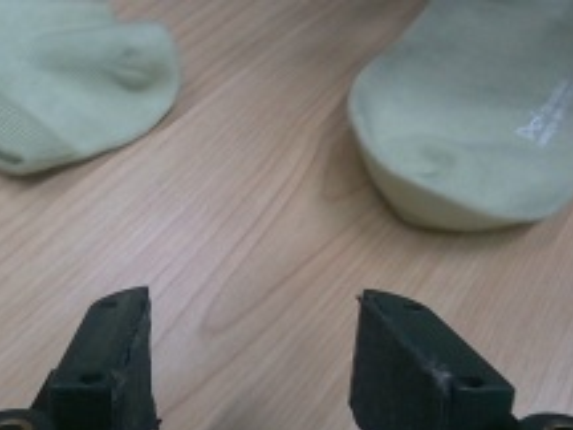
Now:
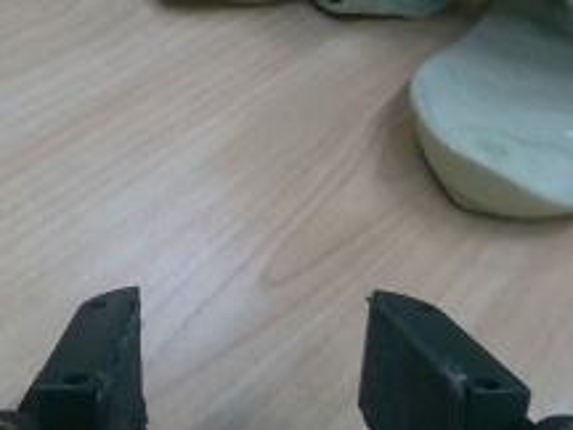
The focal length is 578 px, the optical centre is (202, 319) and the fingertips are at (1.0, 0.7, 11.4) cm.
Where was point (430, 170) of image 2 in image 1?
[374, 187]
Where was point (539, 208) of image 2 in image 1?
[489, 220]
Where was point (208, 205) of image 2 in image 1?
[144, 249]
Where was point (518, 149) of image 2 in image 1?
[465, 156]
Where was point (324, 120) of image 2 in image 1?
[263, 140]
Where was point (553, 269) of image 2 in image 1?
[507, 283]
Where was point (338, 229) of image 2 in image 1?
[281, 262]
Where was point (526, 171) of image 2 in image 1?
[474, 179]
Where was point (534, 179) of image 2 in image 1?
[483, 187]
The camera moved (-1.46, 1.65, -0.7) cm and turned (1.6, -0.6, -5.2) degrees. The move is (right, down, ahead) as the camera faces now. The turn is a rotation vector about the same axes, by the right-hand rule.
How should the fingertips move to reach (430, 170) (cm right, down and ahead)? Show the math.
Match in image 1: (374, 187)
Lens distortion: small
Without the rotation = (374, 187) rotated by (-1.6, 0.6, 5.2) degrees = (390, 220)
Parallax in y = 220 - 170 = 50 px
Pixels from centre = 220 - 319 = -99 px
Depth = (focal length · move down - pixels from centre · move ahead) / parallax = (578 · 1.65 - (-99) · (-0.7)) / 50 = (953.7 - 69.3) / 50 = 884.4 / 50 = 17.7 cm
Right of the camera = (x - centre x) · depth / focal length = (430 - 202) · 17.7 / 578 = 7.0 cm
Down from the camera = (y - centre y) · depth / focal length = (170 - 319) · 17.7 / 578 = -4.6 cm
From the fingertips = (right, down, depth) - fingertips = (7.0, -4.6, 17.7) - (1.0, 0.7, 11.4) = (6.0, -5.3, 6.3) cm
If I closed now, would that point be between the fingertips? no
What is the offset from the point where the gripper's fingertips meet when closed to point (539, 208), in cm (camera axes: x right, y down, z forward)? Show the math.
Match in image 1: (489, 220)
Lens distortion: small
Without the rotation = (489, 220) rotated by (-1.6, 0.6, 5.2) degrees = (503, 263)
Parallax in y = 263 - 208 = 55 px
Pixels from centre = 263 - 319 = -56 px
Depth = (focal length · move down - pixels from centre · move ahead) / parallax = (578 · 1.65 - (-56) · (-0.7)) / 55 = (953.7 - 39.2) / 55 = 914.5 / 55 = 16.6 cm
Right of the camera = (x - centre x) · depth / focal length = (539 - 202) · 16.6 / 578 = 9.7 cm
Down from the camera = (y - centre y) · depth / focal length = (208 - 319) · 16.6 / 578 = -3.2 cm
From the fingertips = (right, down, depth) - fingertips = (9.7, -3.2, 16.6) - (1.0, 0.7, 11.4) = (8.7, -3.9, 5.2) cm
If I closed now, would that point be between the fingertips? no
